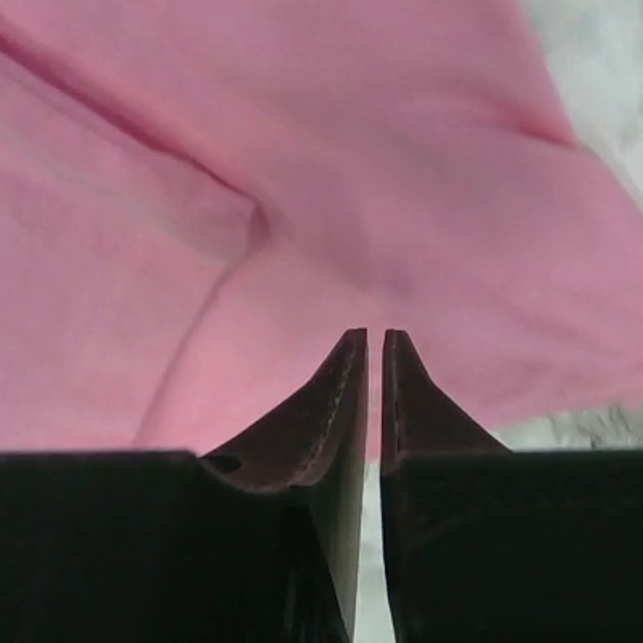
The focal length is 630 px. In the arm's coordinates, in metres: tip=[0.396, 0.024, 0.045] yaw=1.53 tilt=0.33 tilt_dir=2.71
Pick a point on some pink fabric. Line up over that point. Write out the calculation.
Pink fabric: pixel (214, 122)
Going straight down, the gripper lands at: (365, 276)
Error right in the image ≈ -0.033 m
Error up in the image ≈ 0.046 m
Image right, in the arm's axes = (cos(yaw), sin(yaw)) = (cos(1.53), sin(1.53)) = (0.041, 0.999)
Image up, in the arm's axes = (-sin(yaw), cos(yaw)) = (-0.999, 0.041)
Move = error right × image right + error up × image up = -0.033 × (0.041, 0.999) + 0.046 × (-0.999, 0.041) = (-0.047, -0.031) m
Target = tip + move = (0.396, 0.024) + (-0.047, -0.031) = (0.349, -0.007) m
Length of the move = √((-0.047)² + (-0.031)²) = 0.056 m
Lined up before moving (within 0.02 m)? 0.056 ≥ 0.02, so no
